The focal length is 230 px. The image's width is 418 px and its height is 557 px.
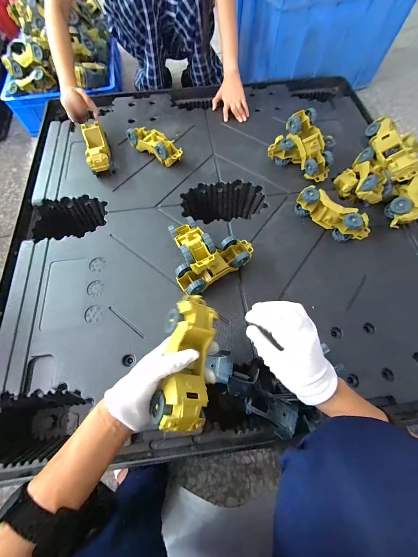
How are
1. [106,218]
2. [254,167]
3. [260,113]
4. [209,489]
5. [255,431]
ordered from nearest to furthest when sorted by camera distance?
[255,431]
[209,489]
[106,218]
[254,167]
[260,113]

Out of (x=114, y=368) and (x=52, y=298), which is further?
(x=52, y=298)

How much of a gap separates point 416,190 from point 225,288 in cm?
47.0

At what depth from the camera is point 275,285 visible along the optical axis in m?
0.515

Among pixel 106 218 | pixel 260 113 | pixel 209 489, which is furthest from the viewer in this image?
pixel 260 113

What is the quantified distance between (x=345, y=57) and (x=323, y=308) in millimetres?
988

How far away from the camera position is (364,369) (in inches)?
17.15

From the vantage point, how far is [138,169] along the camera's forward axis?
0.657 metres

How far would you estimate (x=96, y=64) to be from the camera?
0.801 metres

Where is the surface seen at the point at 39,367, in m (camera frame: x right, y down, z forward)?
(-0.336, 0.177, 0.451)

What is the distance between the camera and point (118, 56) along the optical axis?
1007 mm

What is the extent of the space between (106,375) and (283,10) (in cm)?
110.1

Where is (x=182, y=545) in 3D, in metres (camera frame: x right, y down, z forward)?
(-0.042, 0.412, 0.351)

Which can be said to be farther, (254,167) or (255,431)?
(254,167)

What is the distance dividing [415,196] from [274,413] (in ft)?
1.813

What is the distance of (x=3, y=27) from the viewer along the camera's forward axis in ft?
3.962

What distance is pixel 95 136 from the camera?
63.8 cm

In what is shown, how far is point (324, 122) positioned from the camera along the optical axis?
2.261ft

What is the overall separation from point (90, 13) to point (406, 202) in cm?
133.6

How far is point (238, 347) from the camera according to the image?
1.502 ft

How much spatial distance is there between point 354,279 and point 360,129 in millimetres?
512

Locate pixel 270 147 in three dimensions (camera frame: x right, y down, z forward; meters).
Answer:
(0.172, -0.365, 0.634)
